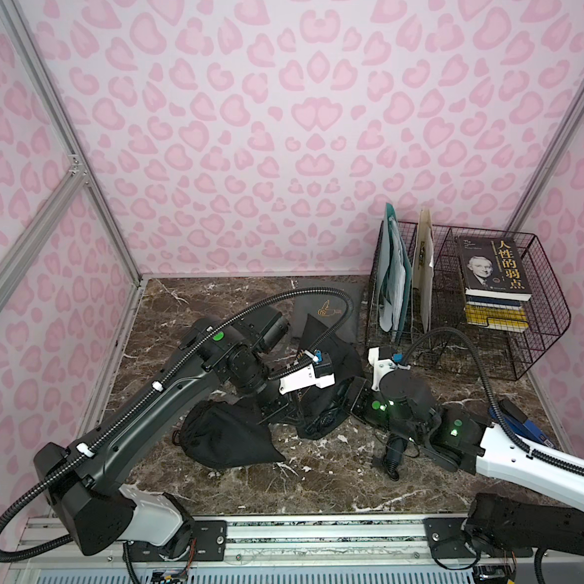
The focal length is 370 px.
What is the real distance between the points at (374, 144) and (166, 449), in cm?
91.0
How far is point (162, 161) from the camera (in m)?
0.976
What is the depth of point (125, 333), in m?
1.120
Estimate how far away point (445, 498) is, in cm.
80.3
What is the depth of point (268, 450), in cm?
81.7
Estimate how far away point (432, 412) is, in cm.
55.9
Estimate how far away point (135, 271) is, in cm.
124.5
